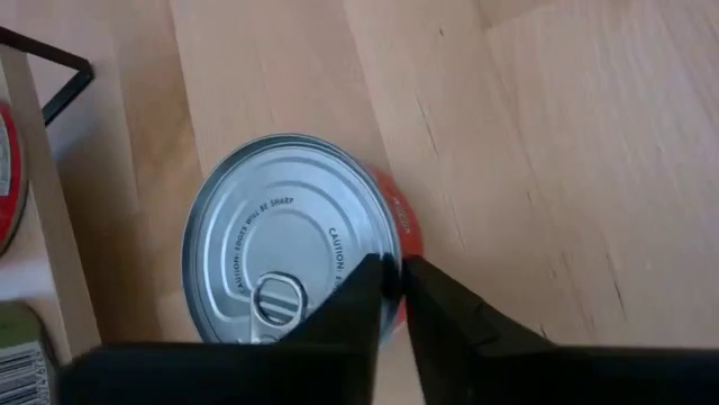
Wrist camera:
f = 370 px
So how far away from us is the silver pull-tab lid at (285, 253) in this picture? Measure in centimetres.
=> 11.3cm
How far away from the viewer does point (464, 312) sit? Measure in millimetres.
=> 69mm
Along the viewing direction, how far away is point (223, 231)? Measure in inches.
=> 4.7in
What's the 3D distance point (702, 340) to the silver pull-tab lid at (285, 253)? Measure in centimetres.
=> 11.9cm
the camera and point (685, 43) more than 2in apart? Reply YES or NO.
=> YES
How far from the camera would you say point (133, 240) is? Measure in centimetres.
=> 19.0cm
